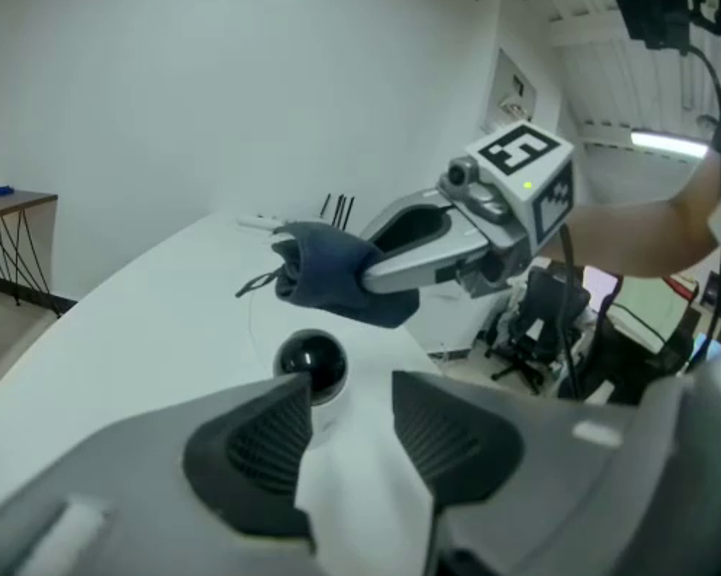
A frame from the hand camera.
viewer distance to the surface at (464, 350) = 168.6 centimetres
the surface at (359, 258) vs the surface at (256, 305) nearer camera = the surface at (359, 258)
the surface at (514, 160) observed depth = 12.4 centimetres
